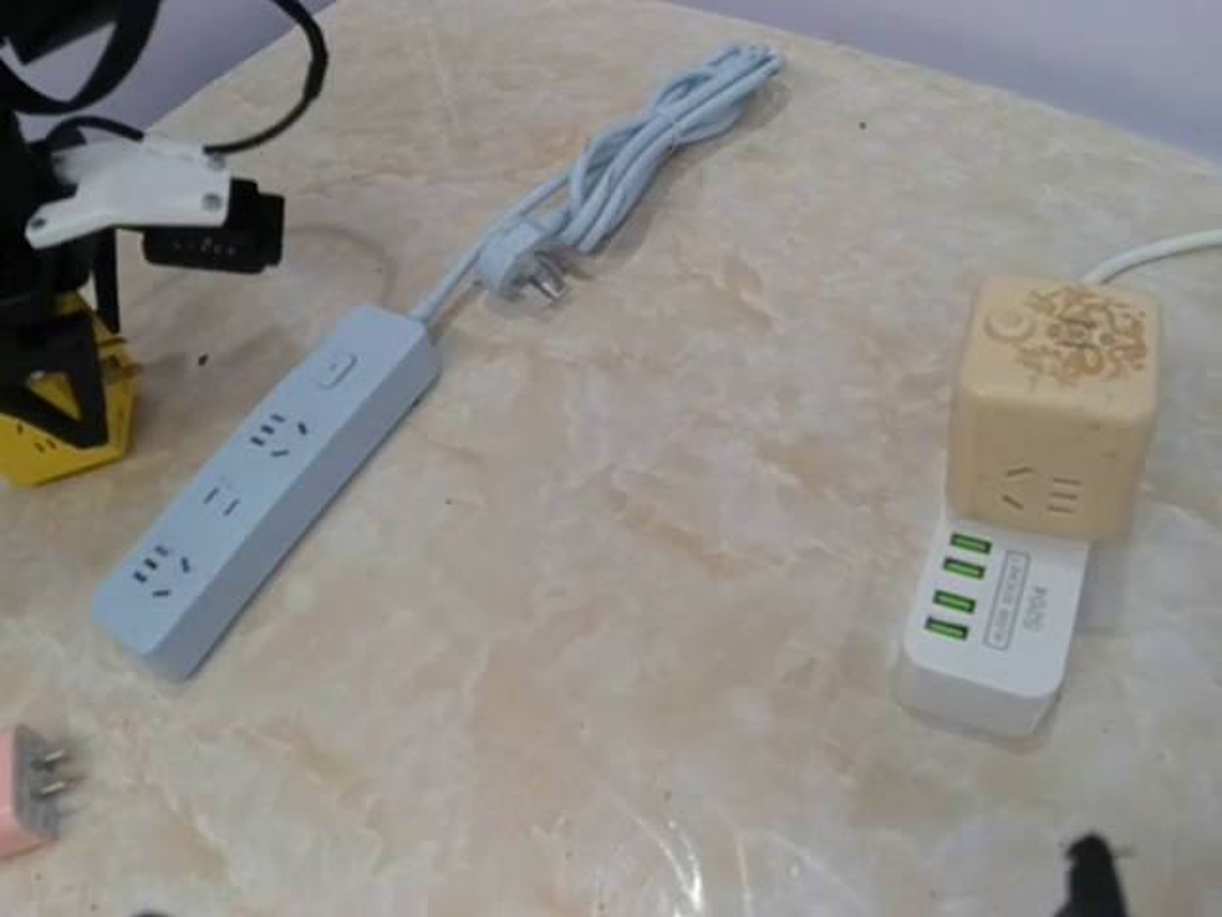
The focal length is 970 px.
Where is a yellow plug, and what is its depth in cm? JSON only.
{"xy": [1054, 409], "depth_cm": 24.5}
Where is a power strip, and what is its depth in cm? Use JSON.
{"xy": [260, 491], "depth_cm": 35.7}
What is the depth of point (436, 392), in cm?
41.3
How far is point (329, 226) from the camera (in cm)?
50.1
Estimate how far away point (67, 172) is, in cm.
32.9
